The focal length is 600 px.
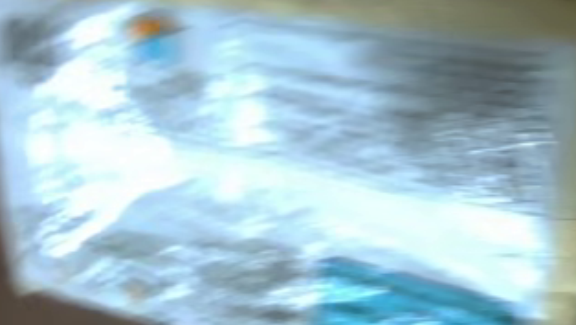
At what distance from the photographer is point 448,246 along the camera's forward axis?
0.148 m

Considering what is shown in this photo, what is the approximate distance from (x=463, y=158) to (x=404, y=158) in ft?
0.049

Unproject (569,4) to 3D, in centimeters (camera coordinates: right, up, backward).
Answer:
(6.1, 3.4, -12.1)

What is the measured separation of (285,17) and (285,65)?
12 millimetres

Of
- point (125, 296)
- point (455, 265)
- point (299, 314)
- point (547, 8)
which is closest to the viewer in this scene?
point (547, 8)

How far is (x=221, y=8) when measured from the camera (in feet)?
0.525

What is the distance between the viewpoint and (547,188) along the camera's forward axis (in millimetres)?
130

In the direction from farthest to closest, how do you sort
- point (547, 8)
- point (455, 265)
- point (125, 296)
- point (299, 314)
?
point (125, 296)
point (299, 314)
point (455, 265)
point (547, 8)

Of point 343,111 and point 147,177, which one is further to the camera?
point 147,177

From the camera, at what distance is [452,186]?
14.2cm

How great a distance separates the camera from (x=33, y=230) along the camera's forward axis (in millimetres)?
215

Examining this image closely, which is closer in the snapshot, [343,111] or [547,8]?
[547,8]

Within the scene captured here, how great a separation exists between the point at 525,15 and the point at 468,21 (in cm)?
1.2

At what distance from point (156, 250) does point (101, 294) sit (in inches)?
1.26

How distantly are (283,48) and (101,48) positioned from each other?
0.189 feet

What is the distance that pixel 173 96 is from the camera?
0.571ft

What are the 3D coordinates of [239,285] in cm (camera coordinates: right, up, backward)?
(-1.4, -3.7, -18.4)

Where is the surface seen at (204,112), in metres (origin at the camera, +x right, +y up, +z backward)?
(-0.022, 0.014, -0.171)

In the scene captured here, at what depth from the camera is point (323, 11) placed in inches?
5.74

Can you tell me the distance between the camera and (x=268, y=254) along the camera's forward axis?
0.175 meters

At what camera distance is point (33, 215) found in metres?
0.213

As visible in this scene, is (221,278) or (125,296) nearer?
(221,278)
